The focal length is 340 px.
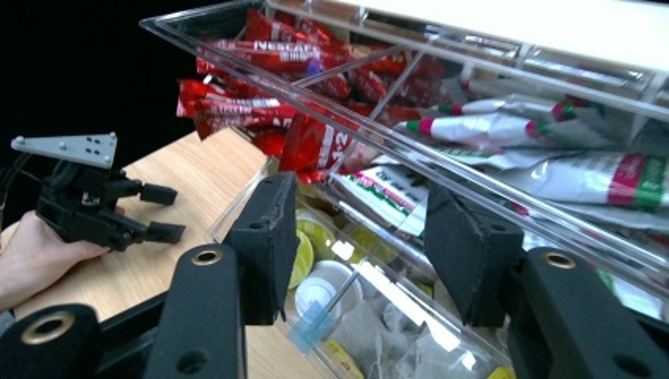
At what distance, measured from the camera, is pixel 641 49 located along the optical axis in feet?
0.386

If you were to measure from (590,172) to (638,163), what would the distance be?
0.051 ft

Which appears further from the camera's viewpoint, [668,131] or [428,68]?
[428,68]

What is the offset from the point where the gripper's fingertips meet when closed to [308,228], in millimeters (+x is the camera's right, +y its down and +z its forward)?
(-30, 26, 174)

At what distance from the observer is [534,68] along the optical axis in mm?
139

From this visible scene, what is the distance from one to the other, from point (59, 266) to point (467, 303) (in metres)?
0.423

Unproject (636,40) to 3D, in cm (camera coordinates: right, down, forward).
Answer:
(10.9, -5.4, 12.3)

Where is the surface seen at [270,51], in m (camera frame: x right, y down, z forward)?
(-0.036, -0.079, 0.196)

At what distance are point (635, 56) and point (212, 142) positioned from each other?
0.513 meters

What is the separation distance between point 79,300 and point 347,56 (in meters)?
0.371

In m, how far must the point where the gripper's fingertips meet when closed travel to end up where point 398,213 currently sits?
0.035

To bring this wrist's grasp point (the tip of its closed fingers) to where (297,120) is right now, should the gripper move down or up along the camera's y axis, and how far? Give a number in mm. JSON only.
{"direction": "up", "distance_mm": 36}

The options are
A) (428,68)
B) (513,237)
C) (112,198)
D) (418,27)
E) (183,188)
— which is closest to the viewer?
(513,237)

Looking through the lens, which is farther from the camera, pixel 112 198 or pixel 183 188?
pixel 183 188

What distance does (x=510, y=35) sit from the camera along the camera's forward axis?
13.4 centimetres

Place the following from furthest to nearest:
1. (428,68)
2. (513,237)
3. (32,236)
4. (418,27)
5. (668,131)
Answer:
1. (32,236)
2. (428,68)
3. (418,27)
4. (668,131)
5. (513,237)

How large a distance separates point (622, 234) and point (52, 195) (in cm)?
42.5

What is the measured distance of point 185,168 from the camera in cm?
49.8

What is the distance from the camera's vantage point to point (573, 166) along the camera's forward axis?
129mm

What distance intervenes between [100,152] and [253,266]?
0.336m

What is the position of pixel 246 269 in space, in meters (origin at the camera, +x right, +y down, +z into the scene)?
(-0.019, 0.017, 0.073)

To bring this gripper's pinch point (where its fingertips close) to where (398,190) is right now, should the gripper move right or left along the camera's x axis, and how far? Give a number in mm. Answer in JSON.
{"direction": "right", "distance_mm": 21}

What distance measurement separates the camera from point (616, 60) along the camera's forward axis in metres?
0.115

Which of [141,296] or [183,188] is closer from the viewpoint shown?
[141,296]

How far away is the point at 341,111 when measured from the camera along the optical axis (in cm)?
15.9

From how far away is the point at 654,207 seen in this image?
11.2 cm

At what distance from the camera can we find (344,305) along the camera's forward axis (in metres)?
0.247
